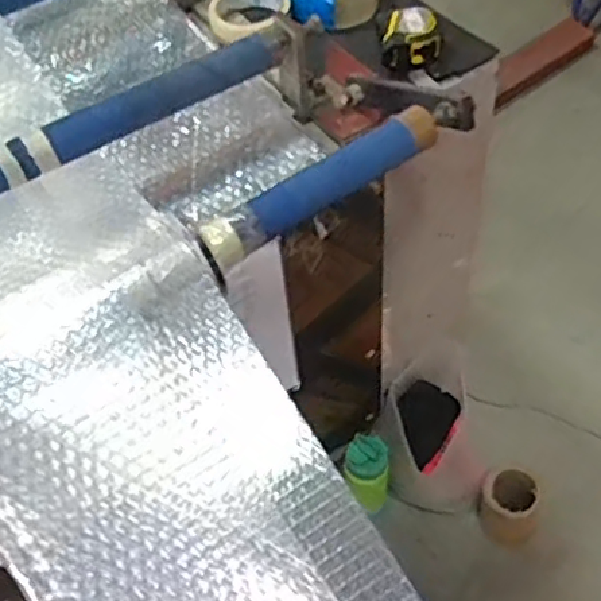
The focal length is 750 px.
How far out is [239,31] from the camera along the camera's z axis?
2.922 feet

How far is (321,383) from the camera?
108.8cm

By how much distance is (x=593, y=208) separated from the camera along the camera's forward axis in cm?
174.8

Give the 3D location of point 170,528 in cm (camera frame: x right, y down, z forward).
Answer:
(-8.8, 15.5, 49.9)

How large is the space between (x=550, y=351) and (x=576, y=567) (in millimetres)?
422

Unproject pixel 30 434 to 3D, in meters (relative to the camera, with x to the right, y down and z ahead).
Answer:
(-0.187, 0.094, 0.522)

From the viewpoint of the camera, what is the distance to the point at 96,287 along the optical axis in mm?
575

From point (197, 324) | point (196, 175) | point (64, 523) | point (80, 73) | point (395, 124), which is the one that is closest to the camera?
point (64, 523)

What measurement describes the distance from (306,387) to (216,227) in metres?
0.524

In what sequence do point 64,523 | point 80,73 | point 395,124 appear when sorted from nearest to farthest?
point 64,523 → point 395,124 → point 80,73

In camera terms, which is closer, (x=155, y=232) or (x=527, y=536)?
(x=155, y=232)

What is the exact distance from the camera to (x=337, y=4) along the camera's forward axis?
91.0cm

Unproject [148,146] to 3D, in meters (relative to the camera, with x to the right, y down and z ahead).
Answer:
(-0.154, -0.155, 0.799)

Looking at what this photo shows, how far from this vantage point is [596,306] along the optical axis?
60.32 inches

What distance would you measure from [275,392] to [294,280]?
1.048 feet

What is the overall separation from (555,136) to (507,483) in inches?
41.68

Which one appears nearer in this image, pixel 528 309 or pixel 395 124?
pixel 395 124

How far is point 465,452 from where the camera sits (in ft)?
4.364

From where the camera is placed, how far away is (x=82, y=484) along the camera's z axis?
1.704ft

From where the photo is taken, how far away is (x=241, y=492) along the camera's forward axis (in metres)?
0.534

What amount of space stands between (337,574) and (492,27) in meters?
2.379

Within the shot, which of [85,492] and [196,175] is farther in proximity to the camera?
[196,175]

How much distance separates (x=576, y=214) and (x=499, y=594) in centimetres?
90.3
